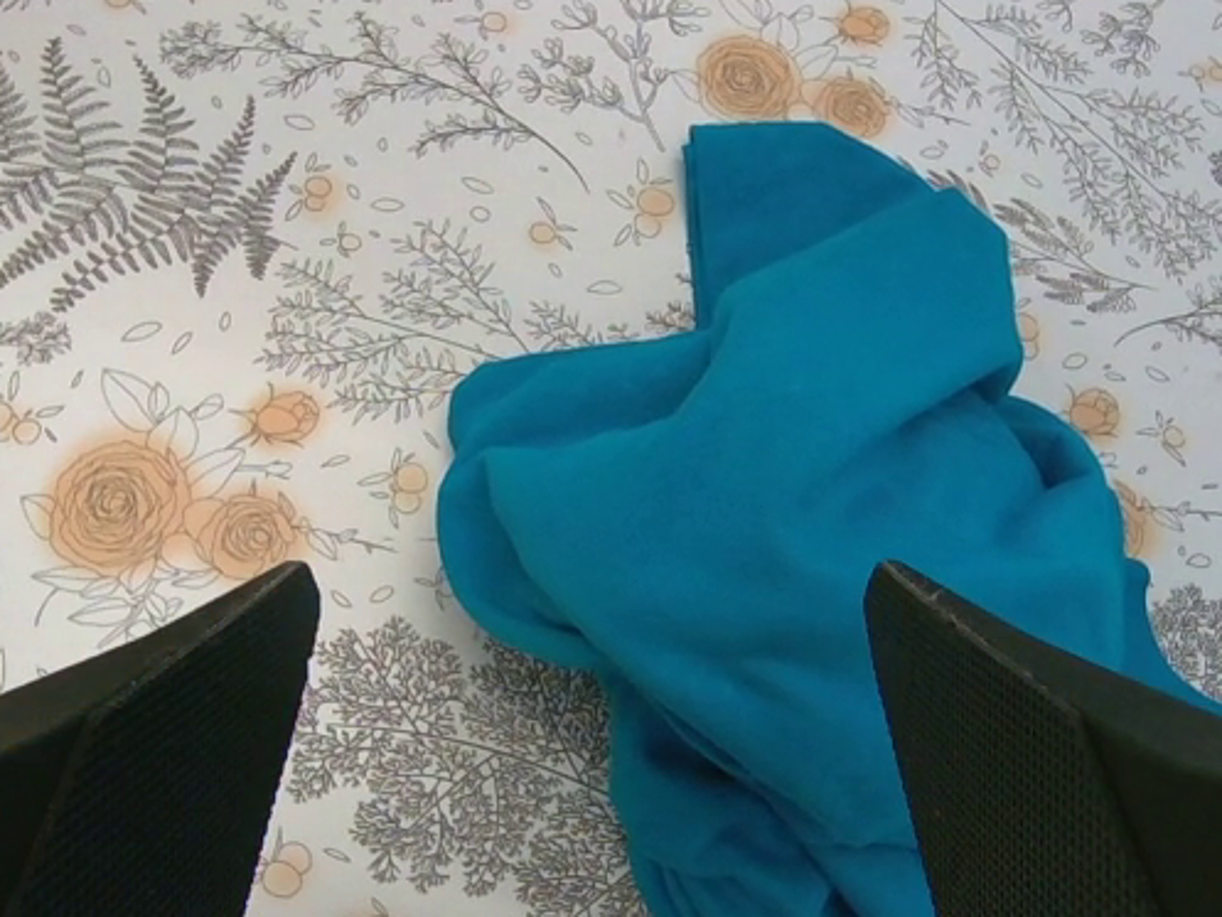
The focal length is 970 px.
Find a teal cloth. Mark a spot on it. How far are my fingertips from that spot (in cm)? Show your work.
Where the fingertips would meet: at (589, 585), depth ≈ 14.9 cm
Teal cloth: at (672, 512), depth ≈ 20.8 cm
Ahead = object depth - fingertip depth = 20.8 - 14.9 = 5.9 cm
Right of the fingertips ≈ 1.7 cm
Down from the fingertips ≈ -0.8 cm
Distance = sqrt(ahead^2 + right^2 + down^2) = sqrt(5.9^2 + 1.7^2 + (-0.8)^2) = 6.2 cm
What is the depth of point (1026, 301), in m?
0.345
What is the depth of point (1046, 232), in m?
0.355
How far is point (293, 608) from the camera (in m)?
0.137
